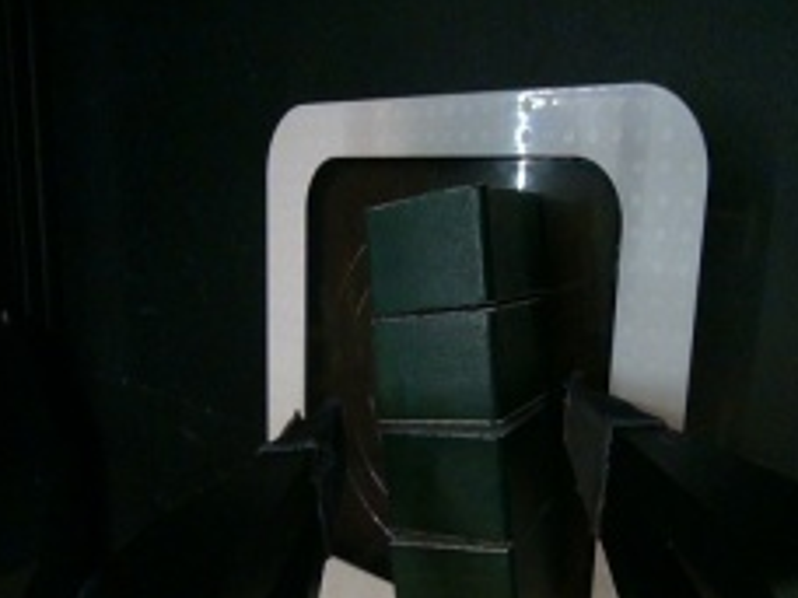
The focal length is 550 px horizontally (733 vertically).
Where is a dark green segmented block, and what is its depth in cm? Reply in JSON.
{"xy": [470, 246], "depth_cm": 13.5}
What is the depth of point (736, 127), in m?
0.153
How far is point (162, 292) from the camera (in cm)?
30.5
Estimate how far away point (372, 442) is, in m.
0.203
